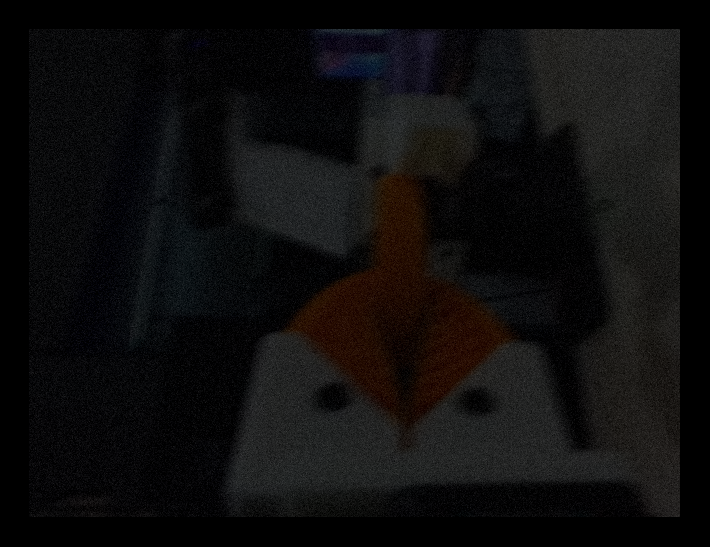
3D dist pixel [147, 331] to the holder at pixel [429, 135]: 2.5 m
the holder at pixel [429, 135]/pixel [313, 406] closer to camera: Pixel [313, 406]
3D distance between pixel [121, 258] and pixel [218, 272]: 0.5 m
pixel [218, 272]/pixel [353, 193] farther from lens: Pixel [218, 272]
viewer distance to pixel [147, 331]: 2.4 m
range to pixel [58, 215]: 2.1 m
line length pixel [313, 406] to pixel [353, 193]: 0.2 m
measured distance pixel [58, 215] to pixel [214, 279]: 0.7 m
